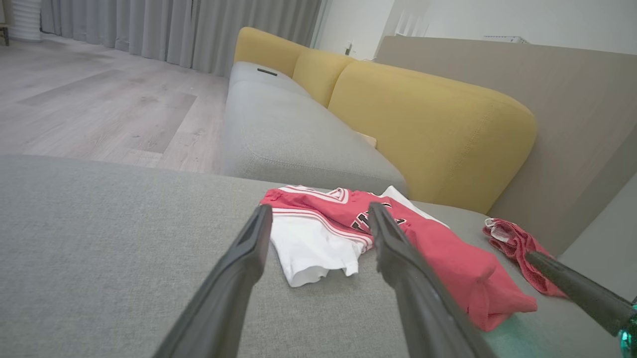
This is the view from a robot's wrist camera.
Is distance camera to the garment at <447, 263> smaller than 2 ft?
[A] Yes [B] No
A
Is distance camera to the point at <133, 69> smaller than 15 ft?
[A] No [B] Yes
B
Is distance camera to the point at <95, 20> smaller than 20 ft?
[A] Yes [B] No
A
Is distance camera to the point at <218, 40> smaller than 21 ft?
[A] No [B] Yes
B
